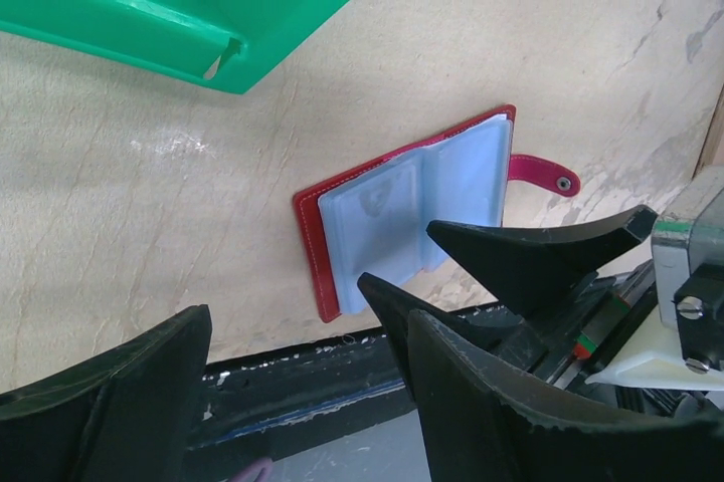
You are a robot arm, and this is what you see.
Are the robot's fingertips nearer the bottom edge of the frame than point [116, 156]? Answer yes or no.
Yes.
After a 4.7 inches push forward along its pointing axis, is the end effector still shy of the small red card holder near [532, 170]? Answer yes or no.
yes
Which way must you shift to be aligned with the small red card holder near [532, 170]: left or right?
The lateral correction needed for the small red card holder near [532, 170] is to the right.
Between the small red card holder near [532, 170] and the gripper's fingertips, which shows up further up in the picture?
In the picture, the small red card holder near [532, 170] appears further up.
